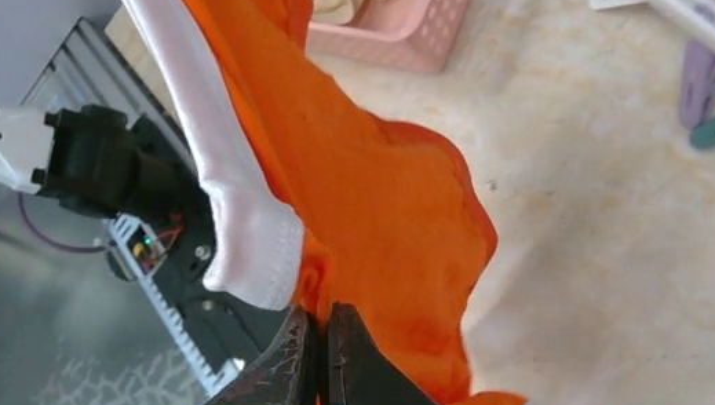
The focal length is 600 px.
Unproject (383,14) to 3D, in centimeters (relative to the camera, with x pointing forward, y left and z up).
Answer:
(52.5, -2.2, 16.3)

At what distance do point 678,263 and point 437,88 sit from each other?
22.1 centimetres

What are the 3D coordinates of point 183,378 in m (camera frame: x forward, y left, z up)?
(0.541, 0.161, -0.163)

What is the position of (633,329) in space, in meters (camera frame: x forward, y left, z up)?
(0.382, -0.177, -0.082)

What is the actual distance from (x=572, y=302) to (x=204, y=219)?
1.124ft

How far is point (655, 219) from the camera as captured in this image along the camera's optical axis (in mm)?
391

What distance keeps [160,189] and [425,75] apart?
0.865 ft

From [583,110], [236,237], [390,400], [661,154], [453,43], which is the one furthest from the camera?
[453,43]

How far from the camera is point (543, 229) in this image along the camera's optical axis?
0.424 metres

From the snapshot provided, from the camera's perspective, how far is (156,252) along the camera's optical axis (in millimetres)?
594

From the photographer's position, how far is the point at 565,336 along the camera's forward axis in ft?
1.313

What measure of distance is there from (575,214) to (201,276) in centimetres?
33.6

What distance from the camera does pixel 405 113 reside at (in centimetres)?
49.9

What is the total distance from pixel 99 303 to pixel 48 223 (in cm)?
14.2

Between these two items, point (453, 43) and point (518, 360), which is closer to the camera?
point (518, 360)

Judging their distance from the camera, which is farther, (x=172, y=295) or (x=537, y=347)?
(x=172, y=295)

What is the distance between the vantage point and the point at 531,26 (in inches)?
18.28

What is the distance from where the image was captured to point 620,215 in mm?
402

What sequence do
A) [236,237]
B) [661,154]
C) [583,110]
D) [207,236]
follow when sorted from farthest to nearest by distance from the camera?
[207,236], [583,110], [661,154], [236,237]

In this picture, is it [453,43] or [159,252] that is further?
[159,252]

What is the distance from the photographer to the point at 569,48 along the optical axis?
0.445 metres

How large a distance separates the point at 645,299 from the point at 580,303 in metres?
0.040

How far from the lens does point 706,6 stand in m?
0.349
